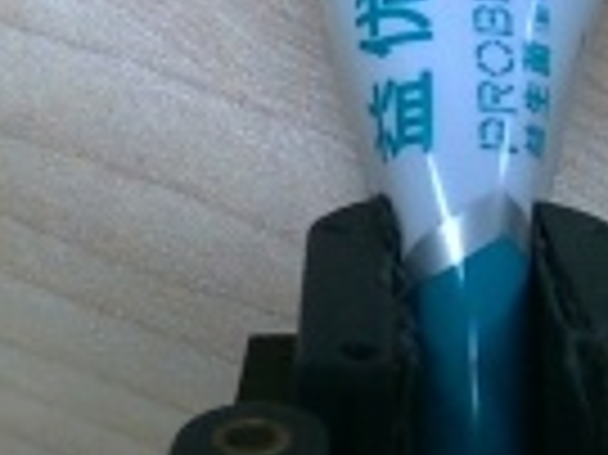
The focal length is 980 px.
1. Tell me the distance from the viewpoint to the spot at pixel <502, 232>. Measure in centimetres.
approx. 9.0 cm
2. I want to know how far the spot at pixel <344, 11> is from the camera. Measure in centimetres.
approx. 9.3 cm
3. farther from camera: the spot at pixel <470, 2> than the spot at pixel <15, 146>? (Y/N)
N
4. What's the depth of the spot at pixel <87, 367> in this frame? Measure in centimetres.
approx. 12.3 cm
